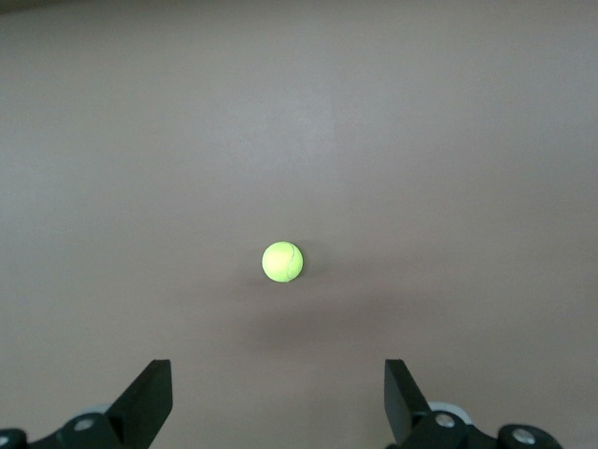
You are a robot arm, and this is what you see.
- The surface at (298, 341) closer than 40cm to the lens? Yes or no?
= No.
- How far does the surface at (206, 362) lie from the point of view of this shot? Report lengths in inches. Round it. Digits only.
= 26
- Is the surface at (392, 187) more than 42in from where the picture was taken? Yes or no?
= No.
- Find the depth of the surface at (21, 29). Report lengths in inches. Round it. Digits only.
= 23
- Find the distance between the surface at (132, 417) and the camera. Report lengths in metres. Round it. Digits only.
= 0.12
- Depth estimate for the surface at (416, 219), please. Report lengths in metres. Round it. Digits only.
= 0.61
